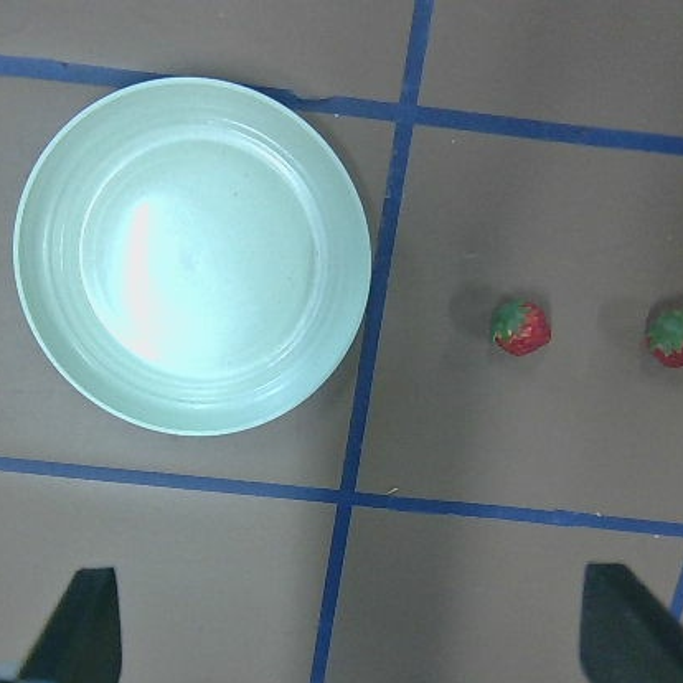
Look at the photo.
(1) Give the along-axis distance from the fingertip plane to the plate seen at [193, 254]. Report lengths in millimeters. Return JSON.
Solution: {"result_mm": 300}
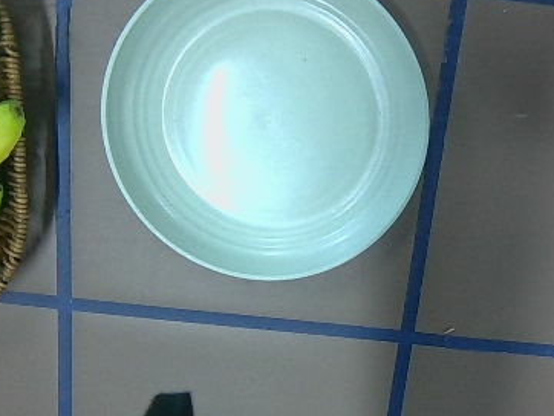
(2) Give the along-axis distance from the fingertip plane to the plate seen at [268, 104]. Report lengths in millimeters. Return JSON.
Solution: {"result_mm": 303}
